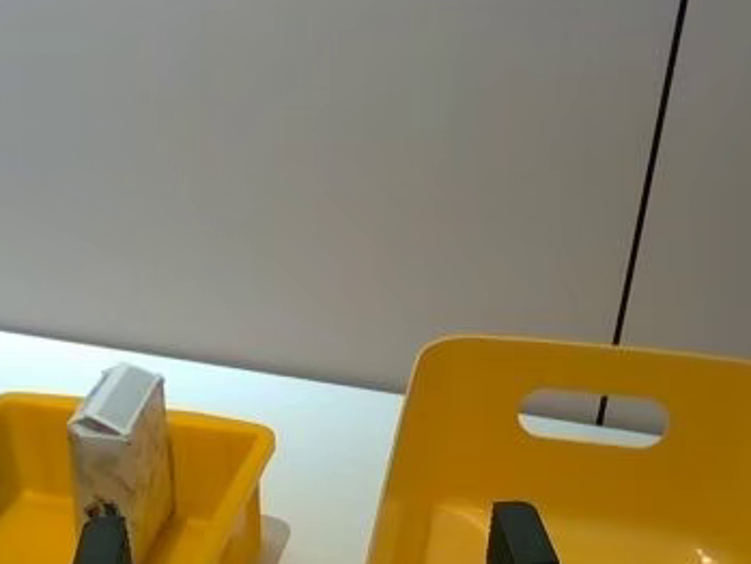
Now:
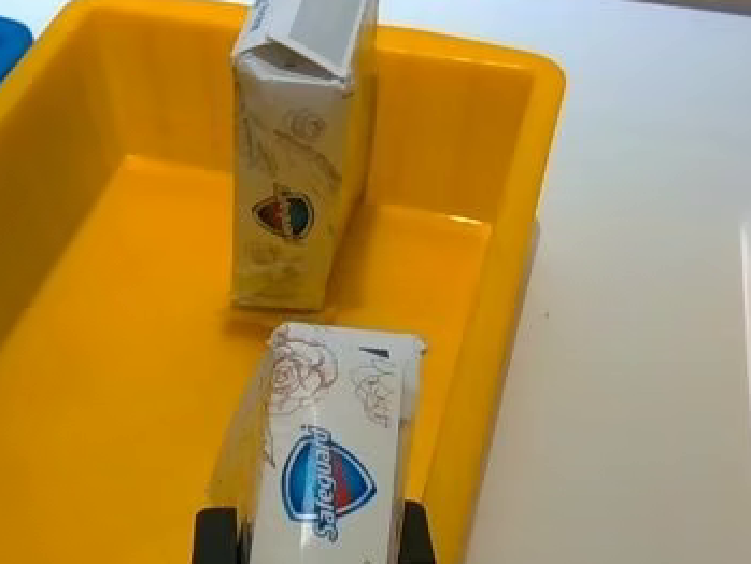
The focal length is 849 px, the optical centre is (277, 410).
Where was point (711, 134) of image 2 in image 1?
hidden
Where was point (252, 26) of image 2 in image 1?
[81, 409]
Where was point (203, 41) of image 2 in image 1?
hidden
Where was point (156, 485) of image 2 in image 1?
out of view
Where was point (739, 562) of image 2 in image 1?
out of view
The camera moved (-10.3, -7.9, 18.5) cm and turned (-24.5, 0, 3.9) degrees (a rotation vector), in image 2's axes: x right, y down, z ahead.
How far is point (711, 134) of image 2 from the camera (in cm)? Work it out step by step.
In image 1: hidden, so can't triangulate
Estimated depth ≈ 36.0 cm
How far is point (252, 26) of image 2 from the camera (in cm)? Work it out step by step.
In image 1: (81, 409)
Lens distortion: small
Without the rotation = (81, 409) rotated by (24.5, 0, -3.9) degrees = (49, 38)
Parallax in x = 49 − 252 = -203 px
Pixels from centre = 49 − 277 = -228 px
Depth = (focal length × move right − pixels from centre × move ahead) / parallax = (849 × (-10.3) − (-228) × 18.5) / (-203) = (-8744.7 − (-4218)) / (-203) = -4526.7 / (-203) = 22.3 cm
